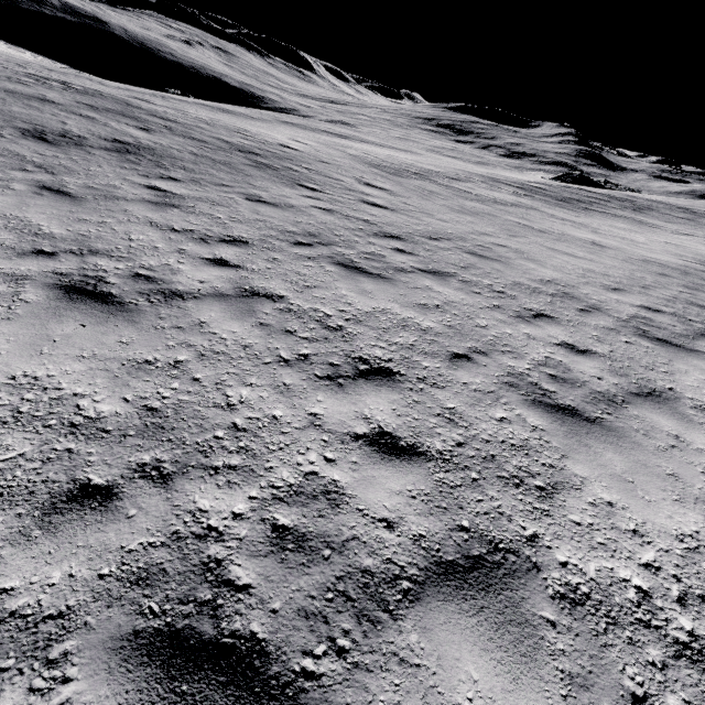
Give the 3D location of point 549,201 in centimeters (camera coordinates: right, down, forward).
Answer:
(1258, -969, 2255)

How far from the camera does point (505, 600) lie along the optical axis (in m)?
2.35

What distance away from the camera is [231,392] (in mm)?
3398

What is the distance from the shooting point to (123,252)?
207 inches

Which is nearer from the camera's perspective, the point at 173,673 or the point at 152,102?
the point at 173,673

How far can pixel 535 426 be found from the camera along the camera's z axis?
12.7 ft

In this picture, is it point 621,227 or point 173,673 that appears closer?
point 173,673

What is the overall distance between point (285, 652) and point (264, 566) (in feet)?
1.51

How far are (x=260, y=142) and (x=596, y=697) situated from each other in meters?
18.7

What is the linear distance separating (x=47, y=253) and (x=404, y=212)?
954 centimetres

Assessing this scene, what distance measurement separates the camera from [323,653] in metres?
1.95

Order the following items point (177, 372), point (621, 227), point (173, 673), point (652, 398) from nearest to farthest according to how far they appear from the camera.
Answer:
point (173, 673) → point (177, 372) → point (652, 398) → point (621, 227)

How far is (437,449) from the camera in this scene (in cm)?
333

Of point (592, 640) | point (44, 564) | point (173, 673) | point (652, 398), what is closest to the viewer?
point (173, 673)

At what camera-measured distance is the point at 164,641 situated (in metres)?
1.86

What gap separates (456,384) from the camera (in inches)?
166

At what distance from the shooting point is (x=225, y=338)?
4070mm

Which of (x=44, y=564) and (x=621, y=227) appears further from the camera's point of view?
(x=621, y=227)

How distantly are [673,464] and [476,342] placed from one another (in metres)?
2.54

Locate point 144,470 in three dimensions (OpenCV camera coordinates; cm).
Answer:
(-152, 87, 258)

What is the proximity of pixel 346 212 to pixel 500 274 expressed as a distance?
4618mm

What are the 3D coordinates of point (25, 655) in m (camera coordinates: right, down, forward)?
(-1.59, 1.48, 1.72)

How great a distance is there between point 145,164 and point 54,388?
872 cm
